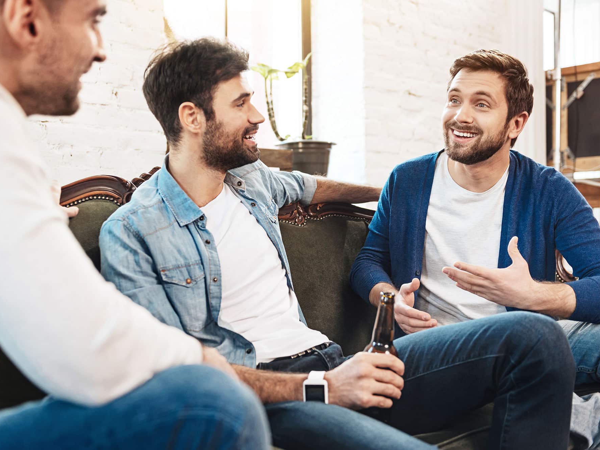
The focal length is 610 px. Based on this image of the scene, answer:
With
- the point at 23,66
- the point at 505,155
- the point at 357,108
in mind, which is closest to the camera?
the point at 23,66

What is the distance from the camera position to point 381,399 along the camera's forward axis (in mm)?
1192

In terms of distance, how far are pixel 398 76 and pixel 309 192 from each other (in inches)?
73.2

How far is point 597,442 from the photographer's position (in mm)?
1490

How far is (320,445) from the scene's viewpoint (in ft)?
3.72

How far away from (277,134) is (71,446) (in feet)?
8.25

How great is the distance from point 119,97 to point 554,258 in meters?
1.69

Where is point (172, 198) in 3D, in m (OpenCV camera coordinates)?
(-0.31, -0.07, 1.50)

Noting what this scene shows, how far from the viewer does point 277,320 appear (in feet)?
4.95

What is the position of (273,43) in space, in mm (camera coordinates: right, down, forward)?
(-147, -1017, 3429)

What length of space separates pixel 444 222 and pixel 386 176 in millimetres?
1638

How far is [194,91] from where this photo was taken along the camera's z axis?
5.30 feet

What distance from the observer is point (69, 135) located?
2294 millimetres

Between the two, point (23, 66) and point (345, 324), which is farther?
point (345, 324)

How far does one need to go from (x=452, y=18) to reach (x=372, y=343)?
309cm

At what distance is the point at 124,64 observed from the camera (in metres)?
2.43

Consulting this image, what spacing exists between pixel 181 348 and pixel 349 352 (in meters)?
1.21

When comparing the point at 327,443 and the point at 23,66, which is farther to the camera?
the point at 327,443

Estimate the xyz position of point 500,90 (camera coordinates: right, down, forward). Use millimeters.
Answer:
(626, -419, 1927)

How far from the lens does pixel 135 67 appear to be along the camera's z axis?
2.46 metres

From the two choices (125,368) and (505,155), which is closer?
(125,368)

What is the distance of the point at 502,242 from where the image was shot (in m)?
1.78

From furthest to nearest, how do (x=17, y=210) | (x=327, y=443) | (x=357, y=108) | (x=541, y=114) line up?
1. (x=541, y=114)
2. (x=357, y=108)
3. (x=327, y=443)
4. (x=17, y=210)
